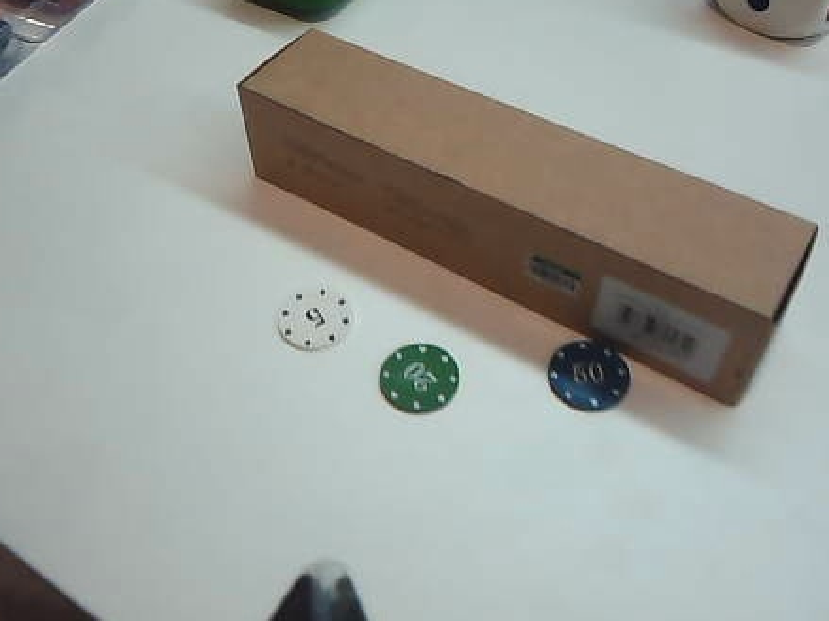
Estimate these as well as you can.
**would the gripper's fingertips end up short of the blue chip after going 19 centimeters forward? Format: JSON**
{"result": true}

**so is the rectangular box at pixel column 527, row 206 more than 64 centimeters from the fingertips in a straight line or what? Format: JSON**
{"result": false}

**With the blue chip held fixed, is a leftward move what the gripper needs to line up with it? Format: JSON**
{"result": false}

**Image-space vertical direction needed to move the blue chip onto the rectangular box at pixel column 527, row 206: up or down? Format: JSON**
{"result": "up"}

